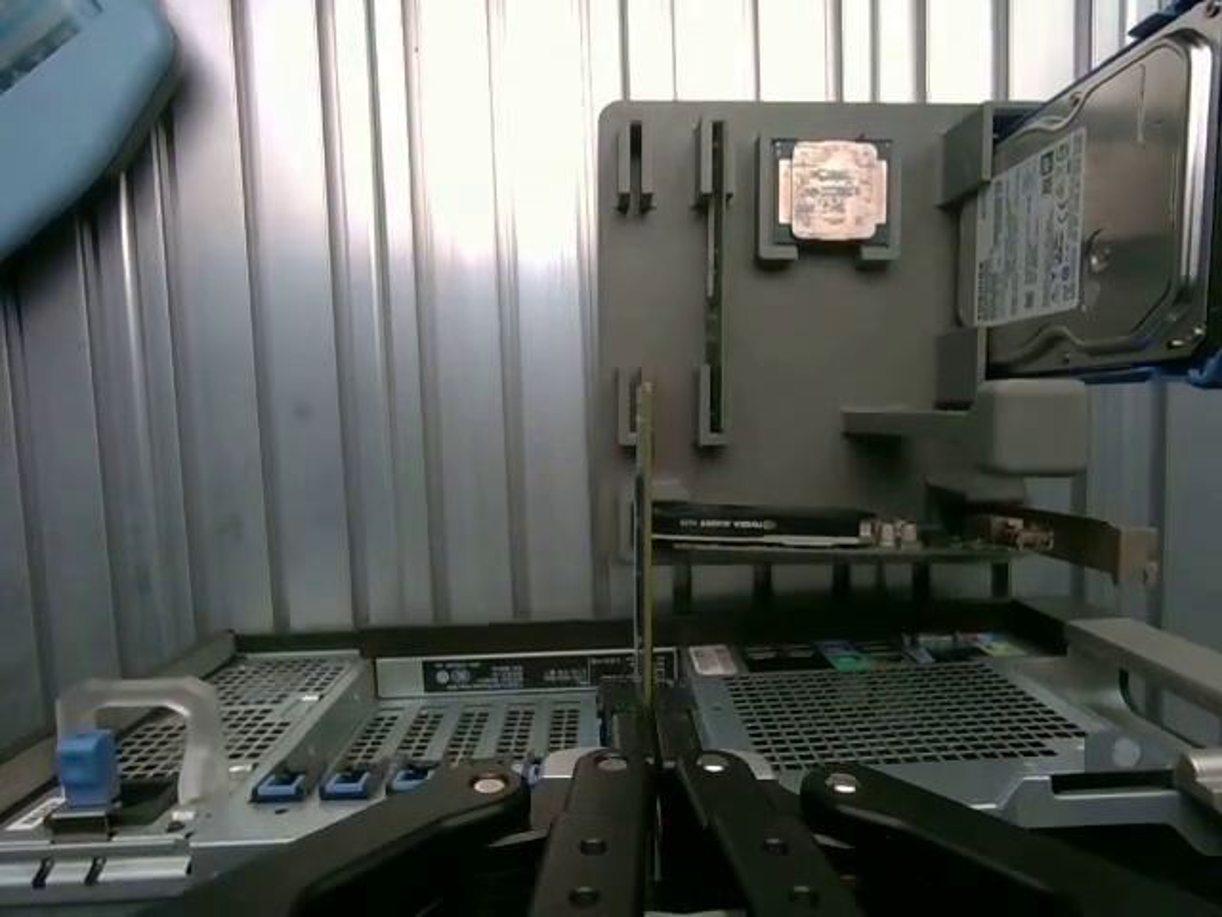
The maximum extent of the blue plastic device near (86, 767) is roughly 2.2 cm.
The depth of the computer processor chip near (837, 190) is 33.5 cm.
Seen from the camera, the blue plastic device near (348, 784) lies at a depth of 22.6 cm.
